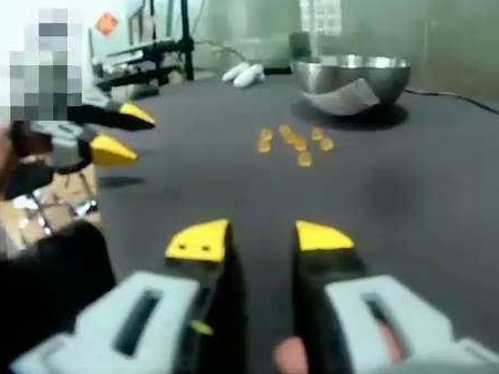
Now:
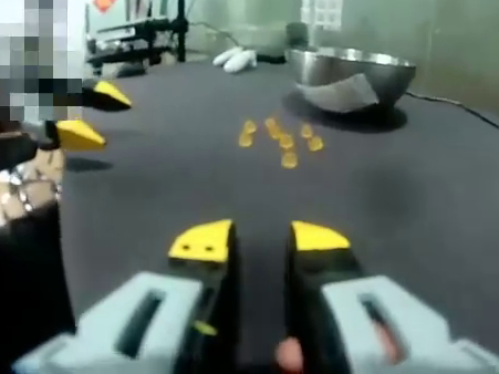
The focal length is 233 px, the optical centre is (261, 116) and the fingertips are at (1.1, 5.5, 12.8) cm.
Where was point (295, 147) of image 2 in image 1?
[308, 149]
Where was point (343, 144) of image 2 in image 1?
[351, 143]
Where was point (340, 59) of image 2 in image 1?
[341, 67]
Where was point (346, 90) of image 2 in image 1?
[349, 95]
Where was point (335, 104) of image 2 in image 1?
[341, 108]
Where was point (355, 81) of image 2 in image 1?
[356, 86]
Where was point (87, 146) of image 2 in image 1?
[120, 162]
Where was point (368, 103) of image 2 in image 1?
[370, 104]
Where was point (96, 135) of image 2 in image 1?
[128, 151]
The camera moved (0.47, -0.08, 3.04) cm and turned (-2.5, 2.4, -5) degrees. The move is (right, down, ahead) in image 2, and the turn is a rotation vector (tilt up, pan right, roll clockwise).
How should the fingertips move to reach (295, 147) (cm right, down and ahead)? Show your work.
Same point in image 1: (308, 149)
Lens distortion: small
Without the rotation = (308, 149) rotated by (2.5, -2.4, 5) degrees = (295, 142)
Parallax in y = 142 - 147 = -5 px, too small to triangulate
Depth by eye ≈ 23.9 cm
Right of the camera = (x - centre x) · depth / focal length = (295 - 261) · 23.9 / 233 = 3.5 cm
Down from the camera = (y - centre y) · depth / focal length = (147 - 116) · 23.9 / 233 = 3.2 cm
Offset = (right, down, depth) - fingertips = (3.5, 3.2, 23.9) - (1.1, 5.5, 12.8) = (2.4, -2.3, 11.1) cm
Between the fingers? no
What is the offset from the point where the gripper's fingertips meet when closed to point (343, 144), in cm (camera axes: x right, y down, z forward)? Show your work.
Same point in image 1: (351, 143)
Lens distortion: small
Without the rotation = (351, 143) rotated by (2.5, -2.4, 5) degrees = (337, 140)
Parallax in x = 337 - 343 = -6 px, too small to triangulate
Depth by eye ≈ 24.8 cm
Right of the camera ≈ 9.1 cm
Down from the camera ≈ 3.1 cm
Offset = (right, down, depth) - fingertips = (9.1, 3.1, 24.8) - (1.1, 5.5, 12.8) = (8.0, -2.4, 12.0) cm
Between the fingers? no
